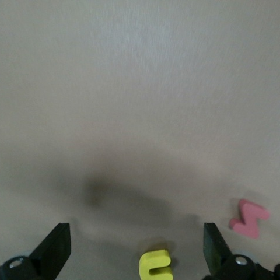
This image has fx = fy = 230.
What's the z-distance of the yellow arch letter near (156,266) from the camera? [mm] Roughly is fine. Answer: 159
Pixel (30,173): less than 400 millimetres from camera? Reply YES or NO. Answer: YES
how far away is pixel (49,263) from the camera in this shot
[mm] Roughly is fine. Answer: 122
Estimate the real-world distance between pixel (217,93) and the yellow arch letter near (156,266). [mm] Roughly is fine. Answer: 129
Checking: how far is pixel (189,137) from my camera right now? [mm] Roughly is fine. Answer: 156
